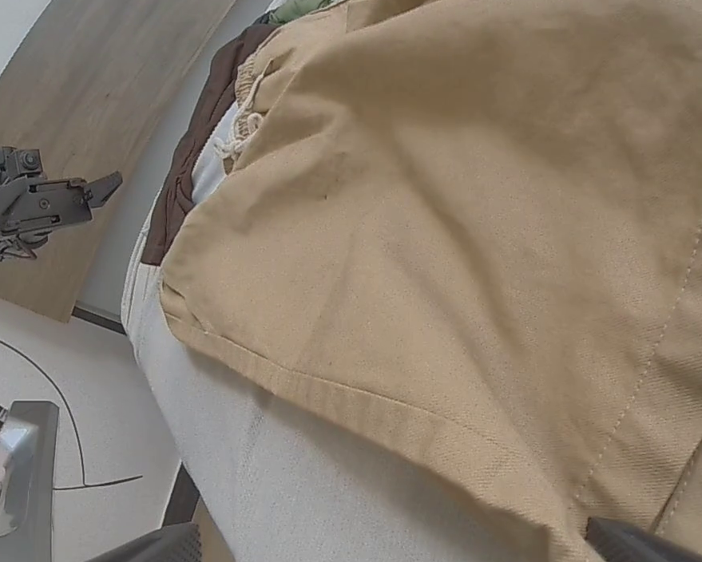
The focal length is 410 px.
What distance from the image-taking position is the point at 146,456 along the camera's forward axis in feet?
3.498

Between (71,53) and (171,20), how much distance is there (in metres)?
0.255

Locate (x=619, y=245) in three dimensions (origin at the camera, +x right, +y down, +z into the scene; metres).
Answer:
(0.074, -0.011, 0.101)

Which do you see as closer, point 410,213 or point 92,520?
point 410,213

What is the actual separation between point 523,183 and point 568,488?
0.098m

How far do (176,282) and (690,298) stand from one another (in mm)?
356

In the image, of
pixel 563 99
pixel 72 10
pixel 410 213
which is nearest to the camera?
pixel 563 99

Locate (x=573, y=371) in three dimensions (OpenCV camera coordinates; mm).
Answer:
(60, 24, 100)

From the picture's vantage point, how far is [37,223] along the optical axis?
0.366 meters

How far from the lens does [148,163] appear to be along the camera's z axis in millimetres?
951

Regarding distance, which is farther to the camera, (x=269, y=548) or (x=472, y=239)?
(x=269, y=548)

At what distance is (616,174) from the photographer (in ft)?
0.345

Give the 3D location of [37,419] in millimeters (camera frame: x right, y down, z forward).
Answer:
(-369, 150, 402)

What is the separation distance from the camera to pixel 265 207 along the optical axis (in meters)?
0.286

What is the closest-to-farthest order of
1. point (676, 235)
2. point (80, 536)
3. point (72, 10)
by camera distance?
point (676, 235), point (72, 10), point (80, 536)

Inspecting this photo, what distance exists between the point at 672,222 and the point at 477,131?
0.085 meters

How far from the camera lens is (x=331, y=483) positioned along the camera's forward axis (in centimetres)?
16.6

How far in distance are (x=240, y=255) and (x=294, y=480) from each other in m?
0.157

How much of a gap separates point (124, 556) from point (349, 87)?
9.27 inches

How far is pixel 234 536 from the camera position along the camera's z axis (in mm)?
214

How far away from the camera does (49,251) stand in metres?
0.831

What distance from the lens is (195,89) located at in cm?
97.5

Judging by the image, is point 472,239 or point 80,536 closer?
point 472,239
